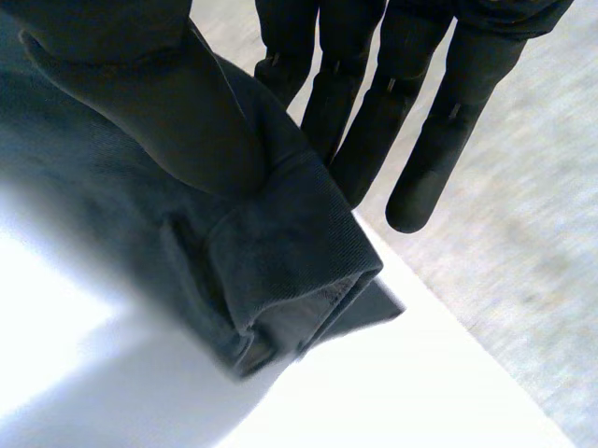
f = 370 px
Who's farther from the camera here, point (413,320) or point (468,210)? point (468,210)
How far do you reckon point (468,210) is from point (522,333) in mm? 192
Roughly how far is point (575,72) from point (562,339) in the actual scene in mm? 356
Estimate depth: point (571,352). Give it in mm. 499
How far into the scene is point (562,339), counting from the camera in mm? 502
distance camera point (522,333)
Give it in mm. 524
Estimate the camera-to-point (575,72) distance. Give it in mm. 467
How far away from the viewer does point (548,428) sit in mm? 484
